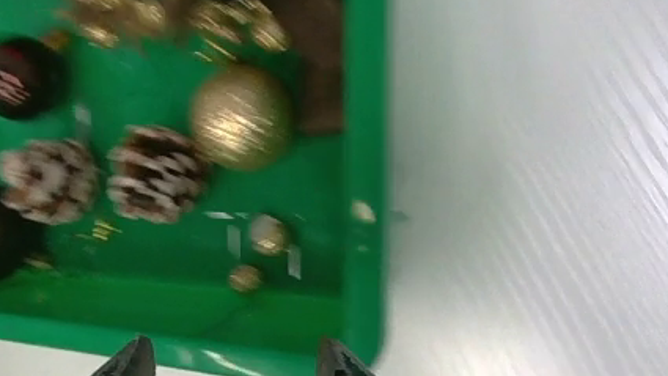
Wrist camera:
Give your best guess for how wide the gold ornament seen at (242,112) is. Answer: 3.6 cm
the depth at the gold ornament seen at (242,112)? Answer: 21.3 cm
